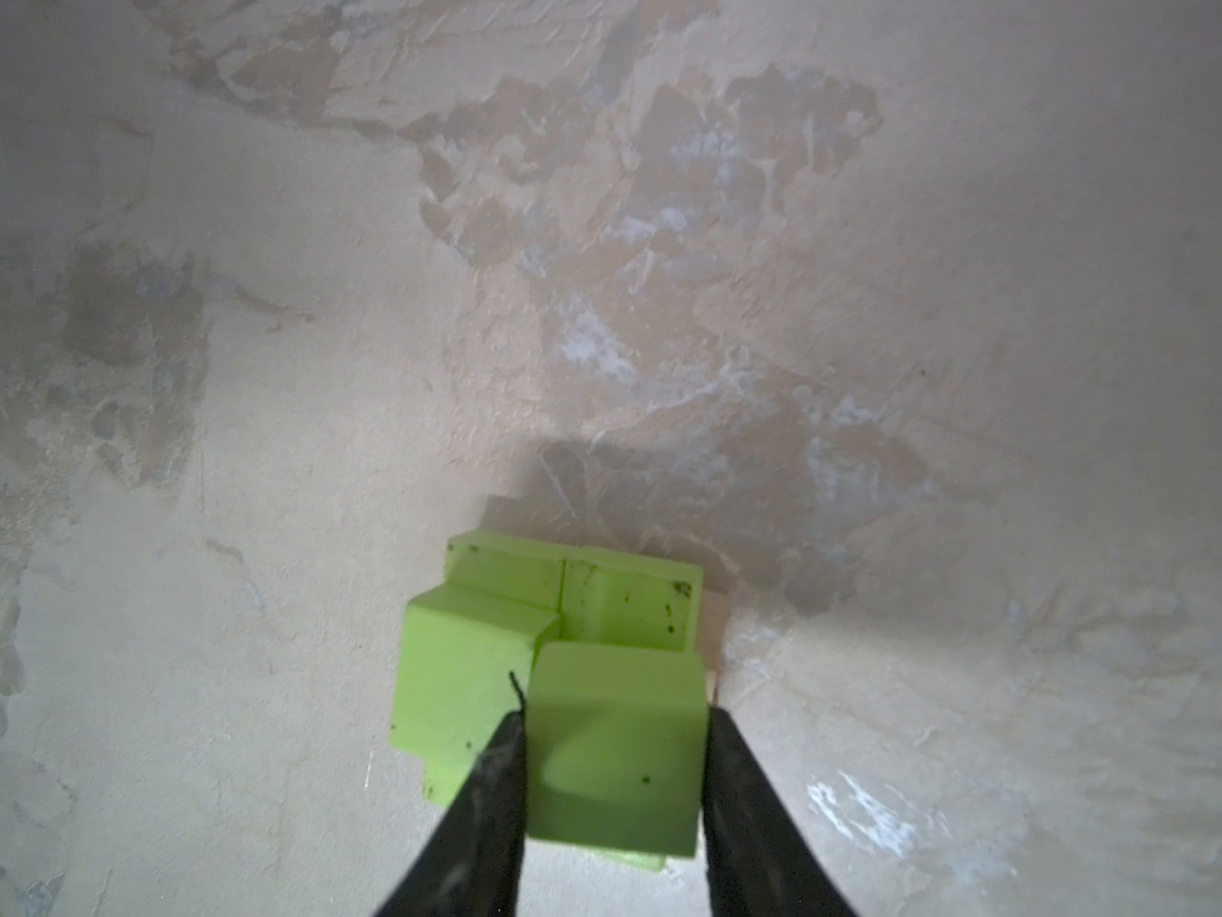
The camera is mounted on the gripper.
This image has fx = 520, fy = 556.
Looking at the small lime-green cube at (616, 701), how wide is it? (in cm) Don't use digits.
=> Three centimetres
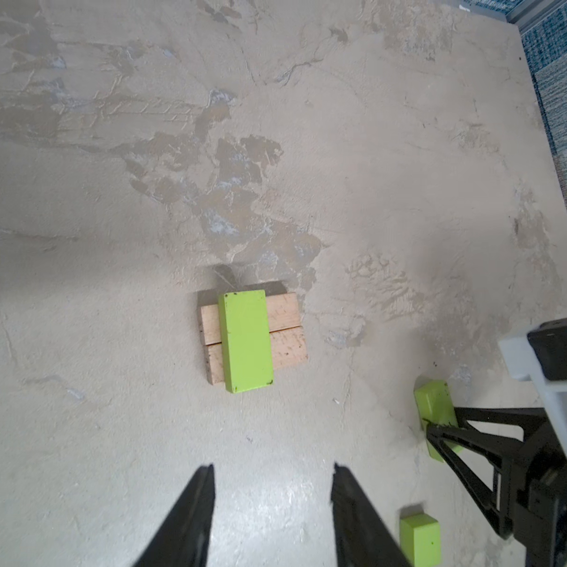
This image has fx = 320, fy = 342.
Looking at the lime-green block at (246, 355), how wide is it? (in cm) Don't use digits.
=> Three centimetres
